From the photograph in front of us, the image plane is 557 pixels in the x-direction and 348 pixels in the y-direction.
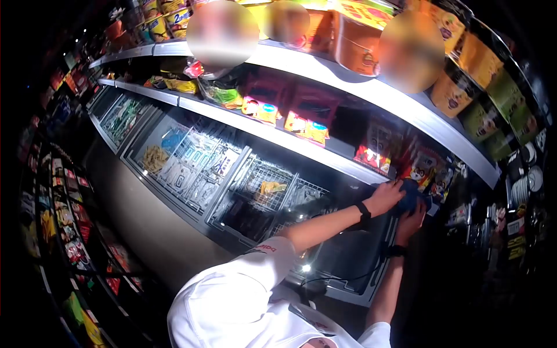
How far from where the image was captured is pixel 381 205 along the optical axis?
43.8cm

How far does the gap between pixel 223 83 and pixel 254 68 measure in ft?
0.372

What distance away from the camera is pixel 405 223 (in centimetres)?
46.3

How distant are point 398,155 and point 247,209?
88.0 centimetres

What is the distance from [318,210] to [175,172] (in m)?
1.012

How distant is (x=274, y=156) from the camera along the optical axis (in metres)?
1.123

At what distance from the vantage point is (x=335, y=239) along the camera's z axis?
3.643 feet

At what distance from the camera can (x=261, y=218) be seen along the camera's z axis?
102.7cm

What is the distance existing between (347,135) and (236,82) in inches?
15.77

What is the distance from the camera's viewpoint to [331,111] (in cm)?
51.5

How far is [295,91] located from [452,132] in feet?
1.498

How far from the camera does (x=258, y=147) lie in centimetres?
111.8

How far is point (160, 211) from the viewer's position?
4.600 feet

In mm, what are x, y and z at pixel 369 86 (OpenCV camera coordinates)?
(174, -175, 309)

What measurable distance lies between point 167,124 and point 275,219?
1.195 meters

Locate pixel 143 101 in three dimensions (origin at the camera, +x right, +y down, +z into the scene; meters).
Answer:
(-1.637, -0.803, 1.449)

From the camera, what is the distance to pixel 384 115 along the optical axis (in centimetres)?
52.3

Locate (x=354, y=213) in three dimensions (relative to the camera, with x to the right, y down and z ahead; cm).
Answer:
(18.0, 11.2, 43.4)
